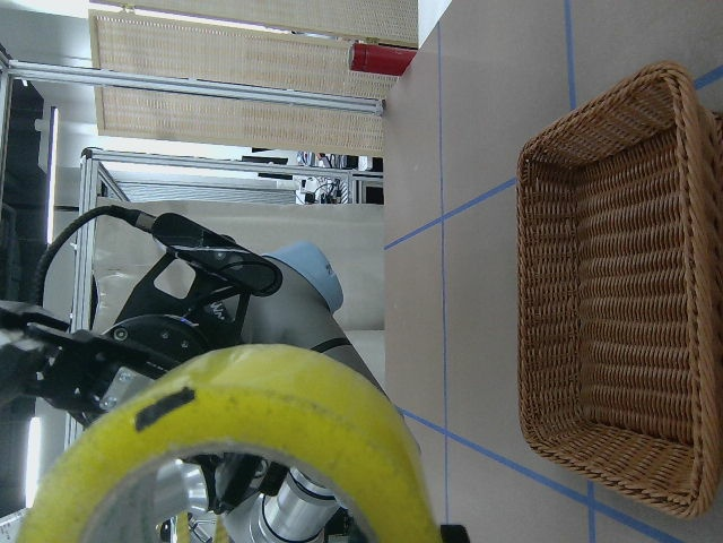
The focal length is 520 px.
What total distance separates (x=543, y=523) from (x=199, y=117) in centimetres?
162.5

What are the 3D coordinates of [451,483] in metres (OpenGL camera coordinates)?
(0.162, -0.386, -0.940)

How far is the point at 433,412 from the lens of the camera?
1033 mm

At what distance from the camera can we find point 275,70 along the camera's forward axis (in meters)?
1.776

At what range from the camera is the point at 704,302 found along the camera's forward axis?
0.368 metres

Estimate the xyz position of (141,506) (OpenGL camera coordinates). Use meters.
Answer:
(-0.061, -0.065, -0.144)

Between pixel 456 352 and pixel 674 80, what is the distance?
2.025 feet

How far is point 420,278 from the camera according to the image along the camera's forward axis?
1.120 m

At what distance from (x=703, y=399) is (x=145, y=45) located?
70.03 inches

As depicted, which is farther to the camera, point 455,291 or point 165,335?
point 455,291

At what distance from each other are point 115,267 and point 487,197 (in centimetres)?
140.2

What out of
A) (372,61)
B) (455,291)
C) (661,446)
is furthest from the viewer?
(372,61)

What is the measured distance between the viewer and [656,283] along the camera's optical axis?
47.7 centimetres

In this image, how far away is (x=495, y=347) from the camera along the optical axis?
792 mm

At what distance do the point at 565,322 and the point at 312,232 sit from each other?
1440 mm

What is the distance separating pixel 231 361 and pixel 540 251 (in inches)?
20.08

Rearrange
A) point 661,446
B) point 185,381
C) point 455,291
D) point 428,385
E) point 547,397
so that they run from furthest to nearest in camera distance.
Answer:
point 428,385 > point 455,291 > point 547,397 > point 661,446 > point 185,381

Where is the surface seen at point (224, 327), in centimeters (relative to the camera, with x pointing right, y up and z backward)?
(-9.6, -4.0, -36.3)

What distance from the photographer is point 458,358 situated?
0.925 m

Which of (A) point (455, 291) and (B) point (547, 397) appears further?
(A) point (455, 291)

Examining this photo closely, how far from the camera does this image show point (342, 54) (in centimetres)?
180.3

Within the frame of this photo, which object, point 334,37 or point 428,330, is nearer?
point 428,330

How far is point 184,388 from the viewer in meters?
0.126
